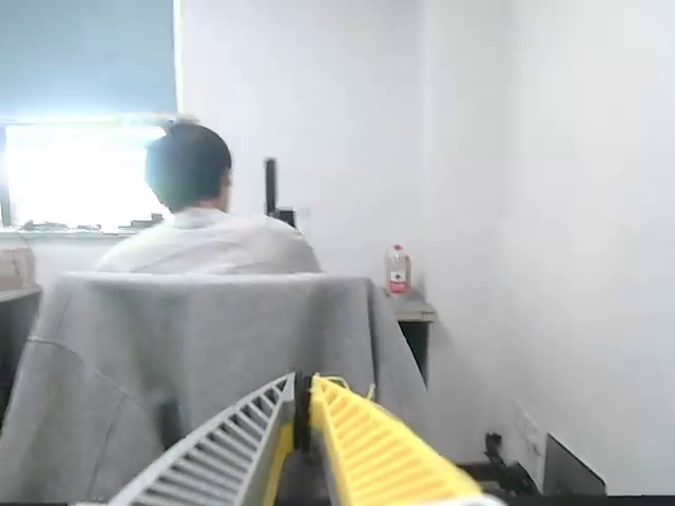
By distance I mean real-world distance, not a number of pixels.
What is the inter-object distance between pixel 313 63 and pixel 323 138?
313 millimetres

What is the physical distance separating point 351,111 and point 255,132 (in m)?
0.418

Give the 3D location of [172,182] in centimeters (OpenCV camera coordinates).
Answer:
(-27.6, -11.4, 86.4)

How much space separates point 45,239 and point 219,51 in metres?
1.114

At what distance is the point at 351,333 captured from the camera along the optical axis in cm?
63.5

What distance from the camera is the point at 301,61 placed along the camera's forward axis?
202.7 centimetres

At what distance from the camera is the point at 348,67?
2025 millimetres

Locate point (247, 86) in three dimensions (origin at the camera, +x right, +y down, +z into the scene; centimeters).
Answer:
(-33.3, -67.6, 203.5)

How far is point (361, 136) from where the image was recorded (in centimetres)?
204.1

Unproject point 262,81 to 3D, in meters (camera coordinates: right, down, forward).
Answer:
(-0.270, -0.698, 2.033)

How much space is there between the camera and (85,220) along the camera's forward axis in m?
2.138

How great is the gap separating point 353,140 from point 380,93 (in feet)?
0.741

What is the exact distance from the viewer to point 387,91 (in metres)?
2.028

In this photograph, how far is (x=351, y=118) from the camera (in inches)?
80.20

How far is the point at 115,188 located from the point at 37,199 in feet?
1.127

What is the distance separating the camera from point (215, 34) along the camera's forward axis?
2.028m

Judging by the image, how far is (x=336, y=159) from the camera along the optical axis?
204.6 cm
